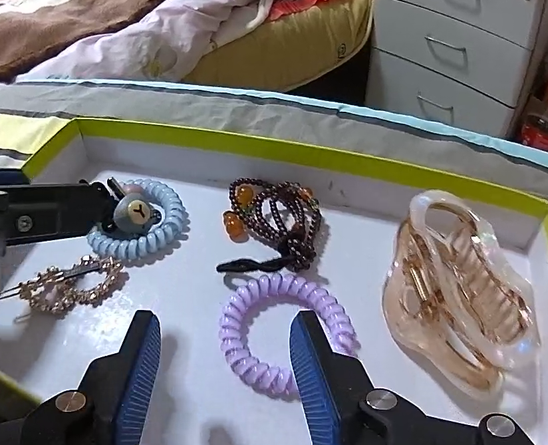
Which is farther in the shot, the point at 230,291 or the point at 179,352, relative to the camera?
the point at 230,291

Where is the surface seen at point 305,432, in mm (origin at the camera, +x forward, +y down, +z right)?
(135, 76, 13)

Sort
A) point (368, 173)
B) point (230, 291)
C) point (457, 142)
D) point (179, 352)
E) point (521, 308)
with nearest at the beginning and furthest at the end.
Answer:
point (521, 308) → point (179, 352) → point (230, 291) → point (368, 173) → point (457, 142)

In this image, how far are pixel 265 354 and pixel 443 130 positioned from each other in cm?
20.3

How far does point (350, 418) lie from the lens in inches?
3.00

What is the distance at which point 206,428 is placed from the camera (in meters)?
0.13

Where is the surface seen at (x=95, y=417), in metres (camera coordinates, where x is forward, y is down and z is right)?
(0.070, 0.040, -0.035)

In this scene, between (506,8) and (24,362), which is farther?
(506,8)

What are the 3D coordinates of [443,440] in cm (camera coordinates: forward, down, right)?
(7.3, 4.5, 3.7)

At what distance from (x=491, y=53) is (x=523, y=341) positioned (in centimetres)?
79.5

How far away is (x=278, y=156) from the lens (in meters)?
0.20

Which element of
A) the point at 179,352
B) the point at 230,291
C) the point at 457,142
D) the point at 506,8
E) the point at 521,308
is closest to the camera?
the point at 521,308

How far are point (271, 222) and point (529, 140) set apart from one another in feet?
2.95

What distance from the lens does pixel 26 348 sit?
0.493 ft

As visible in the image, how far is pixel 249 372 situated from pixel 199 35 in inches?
22.77

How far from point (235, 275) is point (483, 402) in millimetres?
122

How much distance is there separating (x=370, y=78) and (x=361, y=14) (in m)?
0.17

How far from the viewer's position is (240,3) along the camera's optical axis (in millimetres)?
701

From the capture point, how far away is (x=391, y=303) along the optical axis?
0.16 m

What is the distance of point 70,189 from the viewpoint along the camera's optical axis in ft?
0.41

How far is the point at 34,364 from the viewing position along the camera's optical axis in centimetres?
14.6

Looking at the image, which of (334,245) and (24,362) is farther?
(334,245)

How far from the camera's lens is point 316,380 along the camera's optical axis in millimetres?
93
